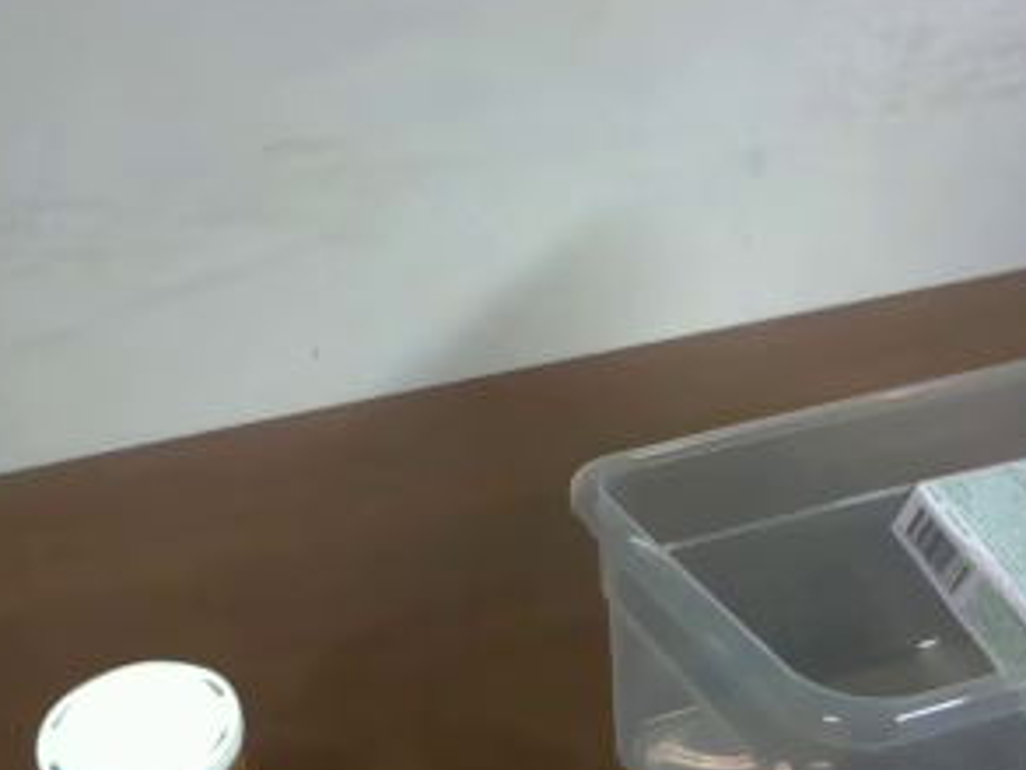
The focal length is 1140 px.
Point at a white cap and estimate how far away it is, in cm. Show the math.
Pixel: (141, 736)
Edge pixels: (44, 769), (237, 705)
Apparent span = sqrt((237 - 44)^2 + (769 - 705)^2) = 203 px
True span ≈ 3.2 cm
Depth = focal length * true span / apparent span = 1140 * 3.2 / 203 = 18.0 cm
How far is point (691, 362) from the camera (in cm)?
64.4
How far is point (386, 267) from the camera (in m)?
0.620
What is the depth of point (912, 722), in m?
0.228
